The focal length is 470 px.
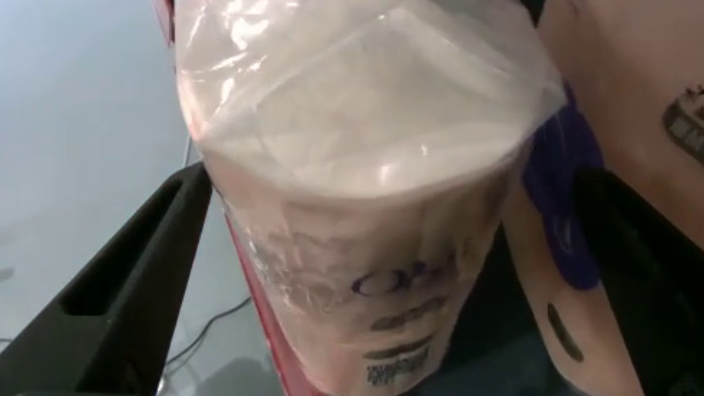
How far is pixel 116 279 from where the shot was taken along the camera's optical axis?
8.7 centimetres

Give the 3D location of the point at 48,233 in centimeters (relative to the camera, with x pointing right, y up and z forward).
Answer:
(-87.8, -10.2, 135.0)

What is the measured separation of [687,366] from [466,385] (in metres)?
0.17

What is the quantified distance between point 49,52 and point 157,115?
1.858 feet

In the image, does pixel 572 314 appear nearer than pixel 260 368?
Yes

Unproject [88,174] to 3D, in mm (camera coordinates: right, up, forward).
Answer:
(-808, 73, 1434)

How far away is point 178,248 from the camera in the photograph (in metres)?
0.10

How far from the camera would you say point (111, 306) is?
0.08 meters

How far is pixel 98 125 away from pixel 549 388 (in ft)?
5.33

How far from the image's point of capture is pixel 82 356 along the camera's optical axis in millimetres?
70

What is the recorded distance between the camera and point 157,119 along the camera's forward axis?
1.52 m

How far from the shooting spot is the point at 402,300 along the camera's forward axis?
0.11 metres

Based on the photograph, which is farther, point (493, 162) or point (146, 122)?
point (146, 122)

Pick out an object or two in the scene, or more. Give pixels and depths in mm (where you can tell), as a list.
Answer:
- white pack (369,210)
- pink pack (698,109): 111 mm

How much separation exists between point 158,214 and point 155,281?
0.057 feet

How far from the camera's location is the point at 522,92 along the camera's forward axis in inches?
3.33

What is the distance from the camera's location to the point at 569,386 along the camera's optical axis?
226 millimetres

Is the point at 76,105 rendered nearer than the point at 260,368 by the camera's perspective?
No
